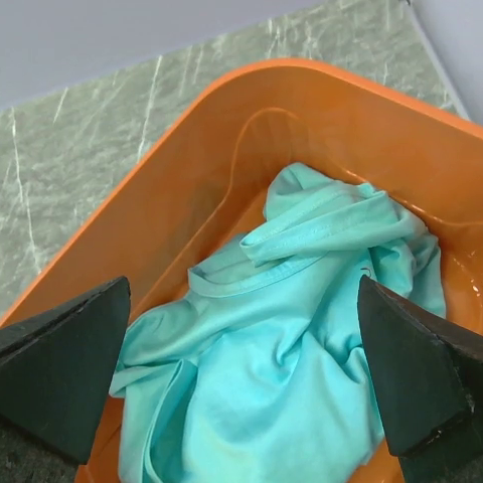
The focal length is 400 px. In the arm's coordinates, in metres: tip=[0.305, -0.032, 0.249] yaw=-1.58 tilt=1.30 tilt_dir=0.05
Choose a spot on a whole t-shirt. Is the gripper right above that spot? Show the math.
Whole t-shirt: at (242, 377)
Where the gripper would land: (302, 351)
Gap right in the picture ≈ -0.049 m
Gap up in the picture ≈ -0.018 m
Picture right, in the arm's axes = (cos(yaw), sin(yaw)) = (cos(-1.58), sin(-1.58)) = (-0.009, -1.000)
Picture up, in the arm's axes = (-sin(yaw), cos(yaw)) = (1.000, -0.009)
Move = gap right × picture right + gap up × picture up = -0.049 × (-0.009, -1.000) + (-0.018) × (1.000, -0.009) = (-0.018, 0.049) m
New position = tip + move = (0.305, -0.032) + (-0.018, 0.049) = (0.287, 0.017) m
Length of the move = √((-0.018)² + 0.049²) = 0.052 m
Lined up (within 0.02 m)? 0.052 ≥ 0.02, so no
